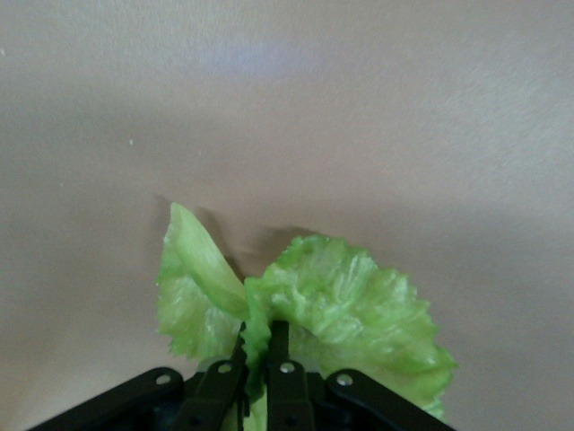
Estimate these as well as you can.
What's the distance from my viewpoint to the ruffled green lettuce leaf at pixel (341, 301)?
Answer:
Its depth is about 15.1cm.
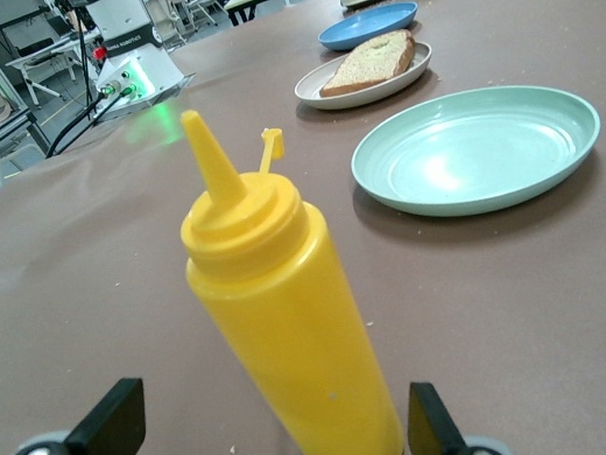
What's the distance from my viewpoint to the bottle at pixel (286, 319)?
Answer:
Its depth is about 13.6cm.
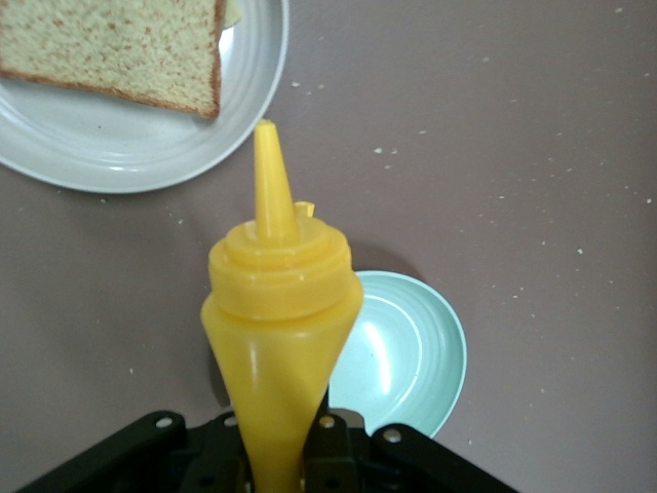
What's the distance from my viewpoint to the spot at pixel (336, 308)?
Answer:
Its depth is about 10.7cm.
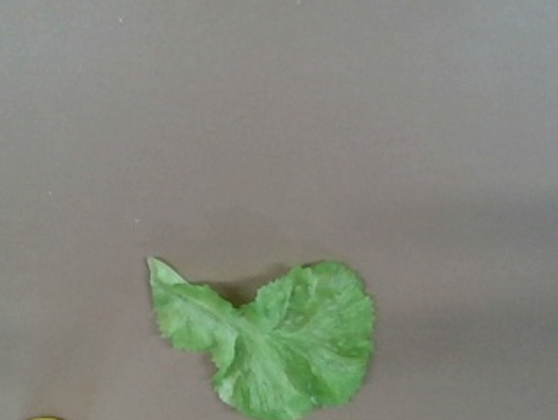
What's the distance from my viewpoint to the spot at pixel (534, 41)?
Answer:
Its depth is about 45.8cm.
